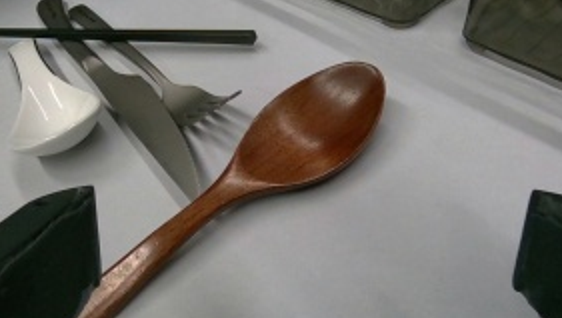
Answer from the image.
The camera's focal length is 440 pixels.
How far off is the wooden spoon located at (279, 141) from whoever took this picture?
That's 16.4 cm.
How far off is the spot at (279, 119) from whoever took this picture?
That's 16.9 cm.
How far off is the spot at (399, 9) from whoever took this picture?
That's 21.3 cm.
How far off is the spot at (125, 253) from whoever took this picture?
That's 15.2 cm.
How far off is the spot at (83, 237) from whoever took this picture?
That's 7.4 cm.
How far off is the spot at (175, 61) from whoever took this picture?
That's 22.8 cm.
